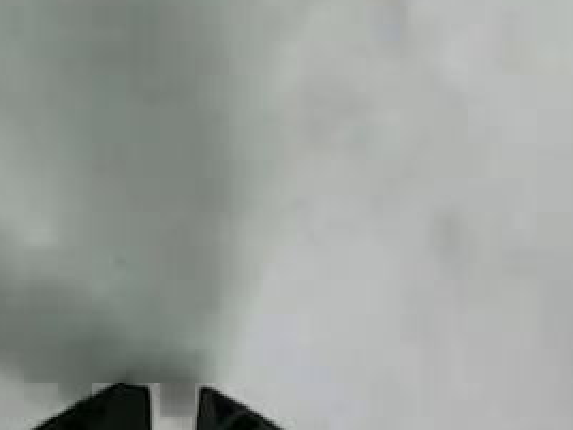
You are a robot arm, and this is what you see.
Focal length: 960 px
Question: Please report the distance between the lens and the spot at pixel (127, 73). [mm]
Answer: Maybe 101 mm.

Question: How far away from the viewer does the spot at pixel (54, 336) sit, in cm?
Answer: Looks like 12.0 cm.

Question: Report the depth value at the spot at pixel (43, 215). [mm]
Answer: Looks like 110 mm.

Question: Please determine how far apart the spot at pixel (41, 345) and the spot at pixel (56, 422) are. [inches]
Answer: They're about 0.5 in apart.

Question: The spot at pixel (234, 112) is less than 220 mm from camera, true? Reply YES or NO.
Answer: YES

